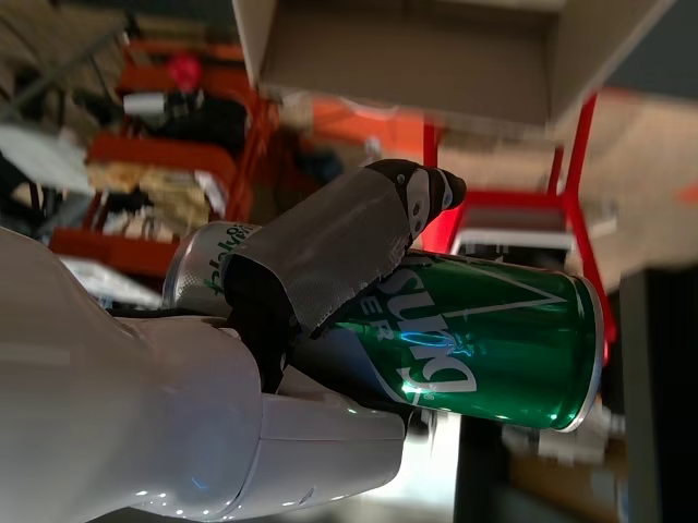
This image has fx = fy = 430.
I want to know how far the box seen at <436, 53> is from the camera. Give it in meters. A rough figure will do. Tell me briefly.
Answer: Maybe 0.3 m.
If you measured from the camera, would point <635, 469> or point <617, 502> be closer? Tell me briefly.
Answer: Going with point <635, 469>.
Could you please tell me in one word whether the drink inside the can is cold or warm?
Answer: Unknown
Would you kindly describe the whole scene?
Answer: A white robotic hand with dark, grey-covered fingers is holding a green and silver can on its side. Behind it is a blurry, cluttered indoor space with orange-red shelves or trays holding various items on the left and a red frame on the right. An open, pale box-like container is at the top of the view.
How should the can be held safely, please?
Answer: Please grip it gently but firmly around its middle so that the thin metal doesn't dent or slip.
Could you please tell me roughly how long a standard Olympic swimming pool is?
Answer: About 50 metres.
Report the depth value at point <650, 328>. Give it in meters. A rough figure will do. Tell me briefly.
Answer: Maybe 2.3 m.
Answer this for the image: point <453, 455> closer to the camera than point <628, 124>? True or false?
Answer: False
